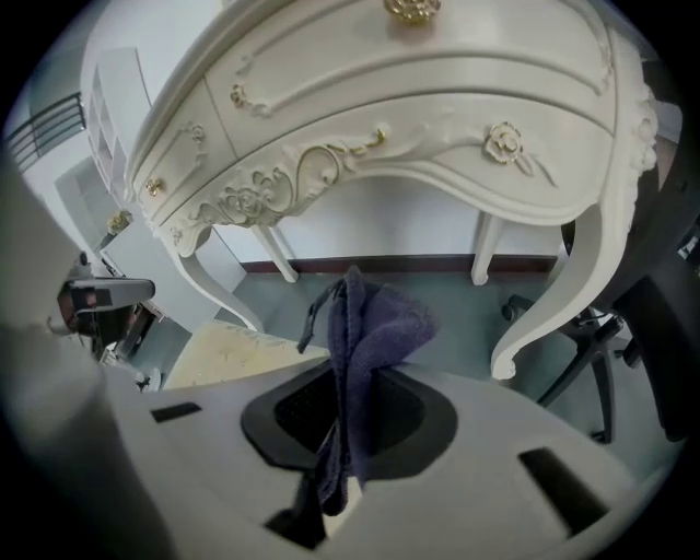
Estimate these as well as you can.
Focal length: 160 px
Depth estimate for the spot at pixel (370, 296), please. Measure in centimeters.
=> Estimated at 10.4 centimeters.
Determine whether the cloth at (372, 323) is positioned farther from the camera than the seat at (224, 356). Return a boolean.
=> false
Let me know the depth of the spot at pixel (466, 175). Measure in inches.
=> Looks like 3.8 inches.
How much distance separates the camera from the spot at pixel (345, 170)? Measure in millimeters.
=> Roughly 127 millimeters from the viewpoint.
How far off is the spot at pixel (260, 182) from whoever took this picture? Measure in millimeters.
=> Approximately 153 millimeters.
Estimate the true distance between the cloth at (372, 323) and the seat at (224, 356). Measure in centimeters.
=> approx 21.8 centimeters
